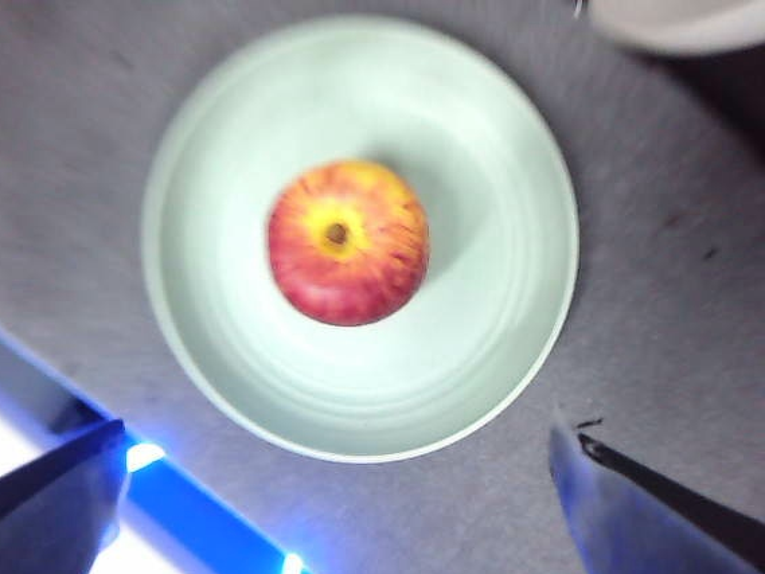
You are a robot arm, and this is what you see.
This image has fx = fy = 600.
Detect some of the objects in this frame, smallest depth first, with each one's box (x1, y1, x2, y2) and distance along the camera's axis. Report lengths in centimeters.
red apple: [269, 160, 429, 325]; 23.7 cm
light green plate: [143, 16, 578, 462]; 29.0 cm

